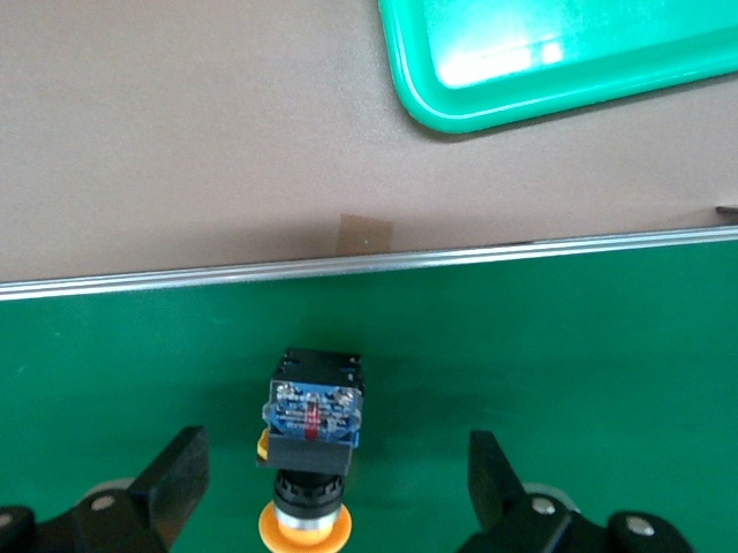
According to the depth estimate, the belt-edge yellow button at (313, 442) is 16 cm from the camera.
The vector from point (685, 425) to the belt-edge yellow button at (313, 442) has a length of 16 cm.
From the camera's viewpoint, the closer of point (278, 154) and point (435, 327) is point (435, 327).
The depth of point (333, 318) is 18 cm.
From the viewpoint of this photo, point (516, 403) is 19 cm away.
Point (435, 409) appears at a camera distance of 19 cm.
